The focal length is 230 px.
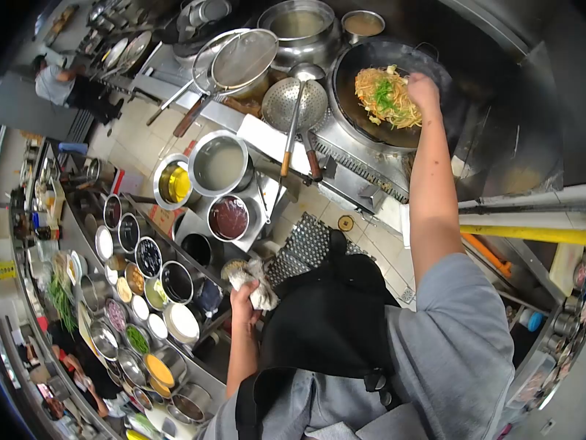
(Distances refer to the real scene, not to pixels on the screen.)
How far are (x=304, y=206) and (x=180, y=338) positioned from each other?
1.094 meters

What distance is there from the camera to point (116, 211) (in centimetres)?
81.9

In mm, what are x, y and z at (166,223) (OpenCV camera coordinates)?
(-1053, 20, 1660)

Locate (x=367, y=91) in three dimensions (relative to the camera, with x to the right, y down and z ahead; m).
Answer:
(0.246, -0.446, 0.652)

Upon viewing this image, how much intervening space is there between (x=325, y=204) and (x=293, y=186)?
24.5 centimetres

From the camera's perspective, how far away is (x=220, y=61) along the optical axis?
1.993ft

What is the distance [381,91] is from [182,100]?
0.843 metres

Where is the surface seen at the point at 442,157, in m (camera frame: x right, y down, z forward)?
(0.286, -0.124, 0.354)

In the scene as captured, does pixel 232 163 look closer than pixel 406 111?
No

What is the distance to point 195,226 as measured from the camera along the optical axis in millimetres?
1308

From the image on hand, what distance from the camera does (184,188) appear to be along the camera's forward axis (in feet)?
3.311

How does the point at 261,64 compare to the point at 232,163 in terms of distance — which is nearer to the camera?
the point at 261,64

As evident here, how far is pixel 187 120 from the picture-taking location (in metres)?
0.569

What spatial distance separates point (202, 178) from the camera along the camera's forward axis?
37.87 inches

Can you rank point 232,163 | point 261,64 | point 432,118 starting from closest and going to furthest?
point 432,118 → point 261,64 → point 232,163

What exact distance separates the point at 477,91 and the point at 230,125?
1010mm

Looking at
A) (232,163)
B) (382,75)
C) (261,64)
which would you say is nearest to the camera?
(261,64)

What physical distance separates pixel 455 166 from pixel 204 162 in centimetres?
102.3

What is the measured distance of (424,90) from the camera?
364 millimetres

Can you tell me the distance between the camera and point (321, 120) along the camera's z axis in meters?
0.761

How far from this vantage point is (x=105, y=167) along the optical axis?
126.6 cm

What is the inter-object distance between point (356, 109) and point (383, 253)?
39.76 inches

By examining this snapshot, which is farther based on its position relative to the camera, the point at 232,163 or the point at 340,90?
the point at 232,163
